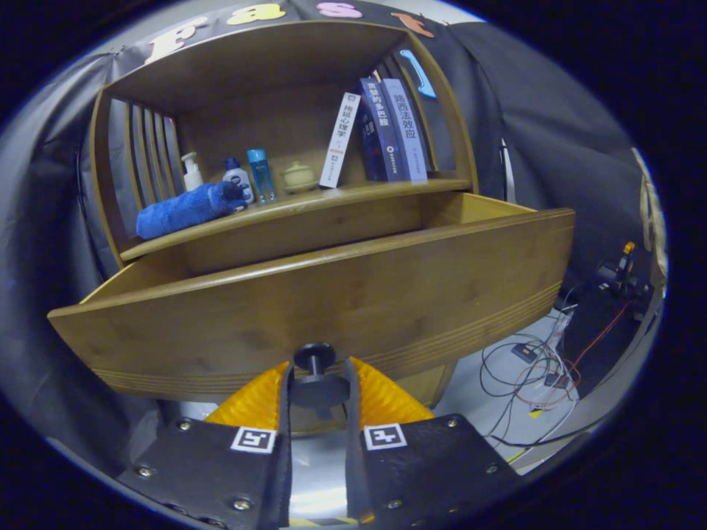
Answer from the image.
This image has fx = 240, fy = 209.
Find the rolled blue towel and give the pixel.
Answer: (186, 210)
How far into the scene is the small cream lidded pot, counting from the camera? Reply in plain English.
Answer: About 47.4 centimeters from the camera.
